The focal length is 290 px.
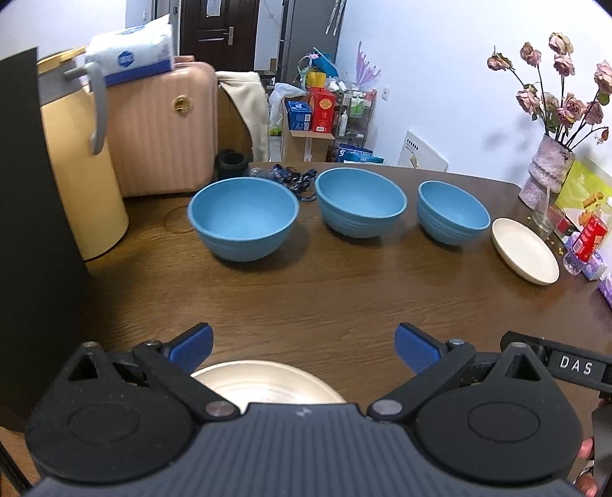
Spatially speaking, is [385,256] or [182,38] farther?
[182,38]

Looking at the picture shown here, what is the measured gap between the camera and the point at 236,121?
2.171ft

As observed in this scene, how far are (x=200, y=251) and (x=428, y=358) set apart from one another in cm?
37.1

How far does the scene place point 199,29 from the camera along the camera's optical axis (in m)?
3.19

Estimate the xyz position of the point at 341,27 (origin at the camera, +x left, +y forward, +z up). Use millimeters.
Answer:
(-370, 2254, 2353)

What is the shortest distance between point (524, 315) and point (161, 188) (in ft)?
2.27

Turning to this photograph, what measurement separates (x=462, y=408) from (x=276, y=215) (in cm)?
39.7

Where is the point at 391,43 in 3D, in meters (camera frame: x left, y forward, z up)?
(-0.591, 1.507, 1.453)

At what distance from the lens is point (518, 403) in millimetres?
49

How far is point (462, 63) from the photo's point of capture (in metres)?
0.98

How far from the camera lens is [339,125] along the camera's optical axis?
79.17 inches

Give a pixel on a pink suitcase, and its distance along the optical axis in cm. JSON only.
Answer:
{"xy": [165, 129], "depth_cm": 39.6}

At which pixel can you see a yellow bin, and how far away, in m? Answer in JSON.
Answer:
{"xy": [82, 183], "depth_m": 0.292}

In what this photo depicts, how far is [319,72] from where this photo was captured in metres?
2.22

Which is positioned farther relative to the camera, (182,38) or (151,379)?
(182,38)

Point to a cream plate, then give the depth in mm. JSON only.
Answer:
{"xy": [524, 250], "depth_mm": 511}

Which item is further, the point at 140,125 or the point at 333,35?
the point at 333,35

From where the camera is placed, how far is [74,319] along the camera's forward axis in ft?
0.90

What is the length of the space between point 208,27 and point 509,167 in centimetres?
460.2

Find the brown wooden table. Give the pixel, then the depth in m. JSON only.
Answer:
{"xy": [306, 298], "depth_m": 0.369}

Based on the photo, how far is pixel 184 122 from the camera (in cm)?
39.8
